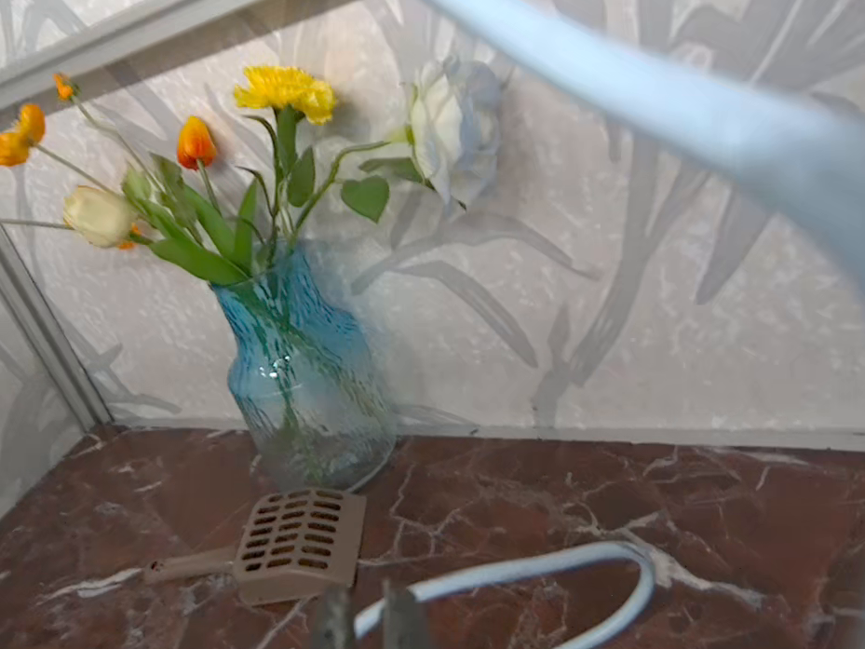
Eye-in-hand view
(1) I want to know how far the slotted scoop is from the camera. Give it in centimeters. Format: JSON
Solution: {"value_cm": 46.7}
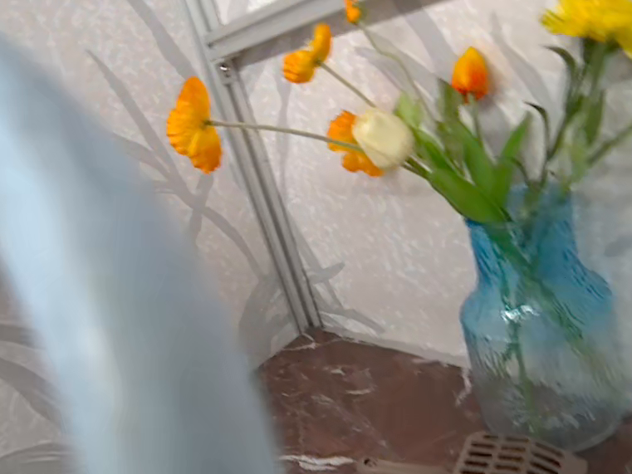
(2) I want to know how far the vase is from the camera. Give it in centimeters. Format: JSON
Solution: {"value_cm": 44.9}
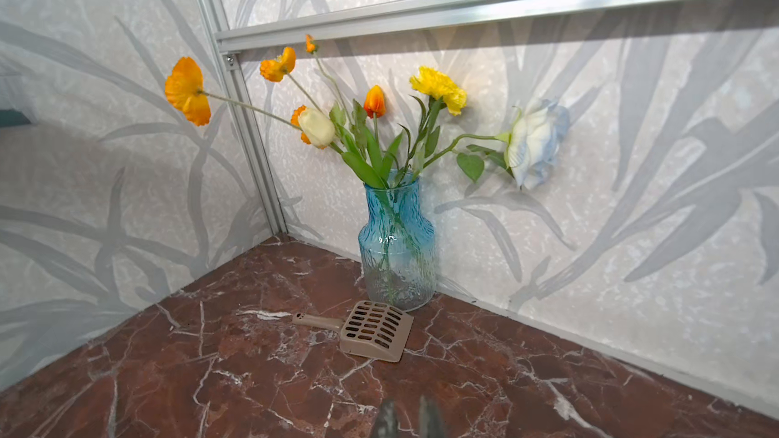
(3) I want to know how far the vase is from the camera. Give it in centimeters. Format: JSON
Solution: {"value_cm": 46.9}
